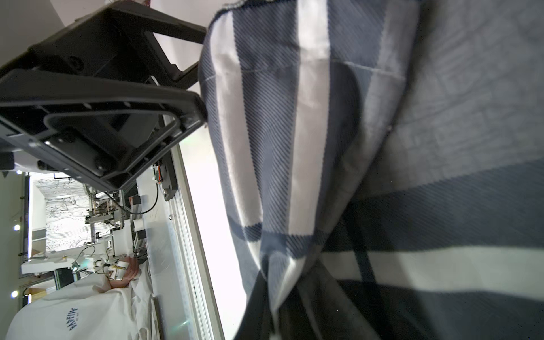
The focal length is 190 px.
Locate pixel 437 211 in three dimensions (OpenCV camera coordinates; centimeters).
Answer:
(5.3, 1.3, 6.1)

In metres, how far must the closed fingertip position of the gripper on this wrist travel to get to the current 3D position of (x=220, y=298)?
0.183

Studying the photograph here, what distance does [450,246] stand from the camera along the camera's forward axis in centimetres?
6.0

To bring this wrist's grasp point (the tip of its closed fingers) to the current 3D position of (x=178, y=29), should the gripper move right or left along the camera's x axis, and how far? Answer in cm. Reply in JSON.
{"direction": "left", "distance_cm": 6.4}

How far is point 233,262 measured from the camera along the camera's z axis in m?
0.202

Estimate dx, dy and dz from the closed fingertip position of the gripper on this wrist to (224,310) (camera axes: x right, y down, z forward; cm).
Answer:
(-5.7, 10.7, 13.2)

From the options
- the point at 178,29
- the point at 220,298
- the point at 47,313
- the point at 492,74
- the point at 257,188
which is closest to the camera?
the point at 492,74

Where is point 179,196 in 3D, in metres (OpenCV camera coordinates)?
(-0.161, 0.046, 0.333)

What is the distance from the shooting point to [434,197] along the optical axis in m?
0.061

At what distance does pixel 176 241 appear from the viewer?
365mm

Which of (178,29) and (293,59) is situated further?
(178,29)

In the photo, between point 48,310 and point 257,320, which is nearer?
point 257,320

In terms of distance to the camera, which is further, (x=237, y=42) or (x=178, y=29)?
(x=178, y=29)

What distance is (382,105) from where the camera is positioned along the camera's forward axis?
0.197 feet

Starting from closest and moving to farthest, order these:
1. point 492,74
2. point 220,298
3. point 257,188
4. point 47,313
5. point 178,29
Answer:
point 492,74 → point 257,188 → point 178,29 → point 220,298 → point 47,313

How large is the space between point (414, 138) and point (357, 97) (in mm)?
22

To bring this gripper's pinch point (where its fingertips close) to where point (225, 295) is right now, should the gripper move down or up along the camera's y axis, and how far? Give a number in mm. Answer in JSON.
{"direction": "down", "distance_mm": 89}

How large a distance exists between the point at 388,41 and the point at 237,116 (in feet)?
0.173

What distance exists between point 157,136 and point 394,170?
11.1 cm

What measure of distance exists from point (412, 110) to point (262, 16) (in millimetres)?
57

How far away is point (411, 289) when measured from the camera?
0.075m

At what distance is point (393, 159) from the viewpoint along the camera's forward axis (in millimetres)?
68

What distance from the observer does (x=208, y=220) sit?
9.59 inches

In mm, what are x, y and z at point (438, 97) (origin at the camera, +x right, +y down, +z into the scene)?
(49, -20, 56)

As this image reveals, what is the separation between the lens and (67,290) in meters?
0.844

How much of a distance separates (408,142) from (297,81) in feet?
0.137
